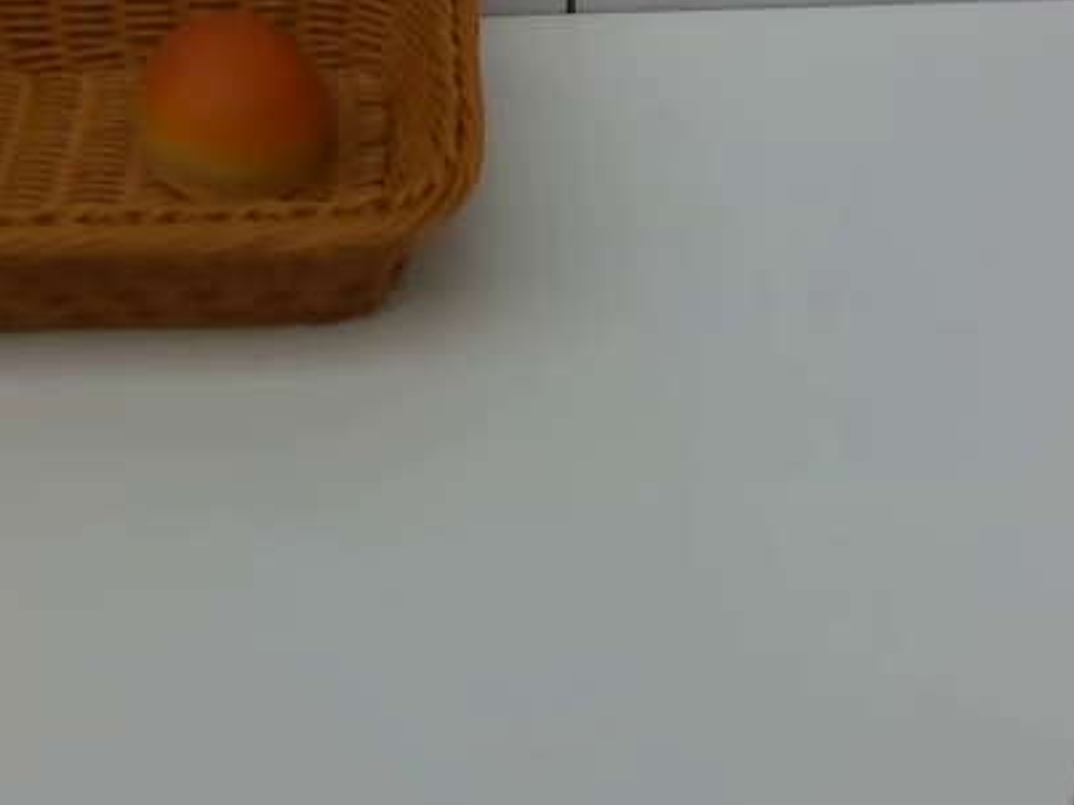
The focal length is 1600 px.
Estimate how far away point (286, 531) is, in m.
0.48
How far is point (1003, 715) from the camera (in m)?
0.43
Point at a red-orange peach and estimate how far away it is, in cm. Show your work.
Position in the image: (233, 105)
Edges: (137, 103), (331, 103)
Size in the image = 331 - 137 = 194 px
True size ~ 6.7 cm
Depth = focal length * true size / size in the image = 1600 * 6.7 / 194 = 55.3 cm
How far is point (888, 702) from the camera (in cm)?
43.1
